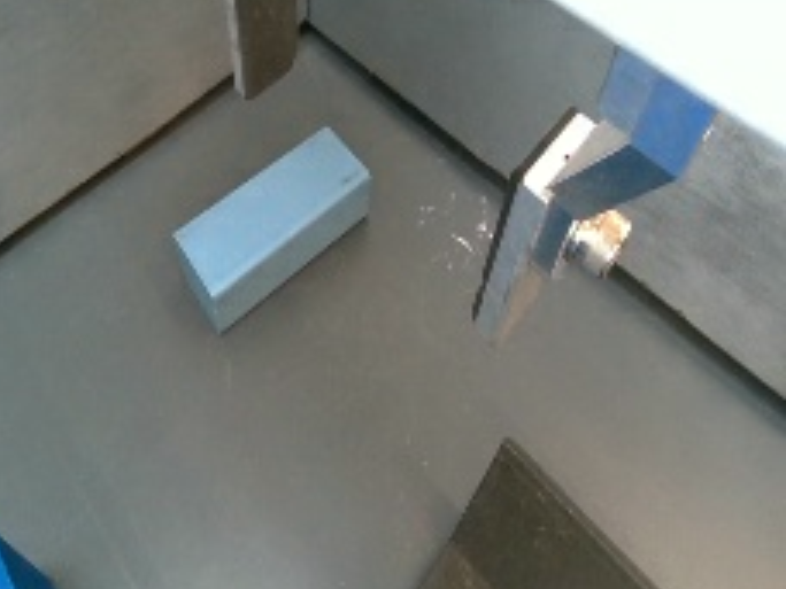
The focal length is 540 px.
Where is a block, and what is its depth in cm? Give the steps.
Pixel: (270, 225)
Endpoints: (194, 285), (357, 158)
Span in the image = √((357 − 194)² + (285 − 158)²) = 207 px
Physical span ≈ 10.2 cm
Distance from the camera = focal length × physical span / span in the image = 540 × 10.2 / 207 = 26.6 cm
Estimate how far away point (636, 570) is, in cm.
18.7
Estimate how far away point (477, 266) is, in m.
0.296
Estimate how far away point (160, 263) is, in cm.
29.6
